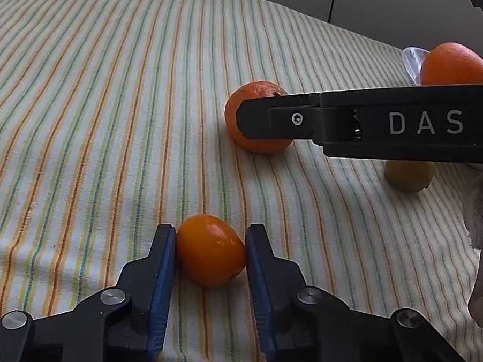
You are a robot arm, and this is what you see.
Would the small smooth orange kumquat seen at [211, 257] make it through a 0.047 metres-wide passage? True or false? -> true
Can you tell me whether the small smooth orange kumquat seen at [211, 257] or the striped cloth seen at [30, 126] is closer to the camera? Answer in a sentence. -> Of the small smooth orange kumquat seen at [211, 257] and the striped cloth seen at [30, 126], the shallower in depth is the small smooth orange kumquat.
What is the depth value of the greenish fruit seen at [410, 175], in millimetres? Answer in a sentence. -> The camera is separated from the greenish fruit seen at [410, 175] by 172 millimetres.
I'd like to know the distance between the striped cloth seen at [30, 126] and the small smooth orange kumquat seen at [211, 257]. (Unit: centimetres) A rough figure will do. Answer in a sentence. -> The estimated distance from the small smooth orange kumquat seen at [211, 257] to the striped cloth seen at [30, 126] is 11 centimetres.
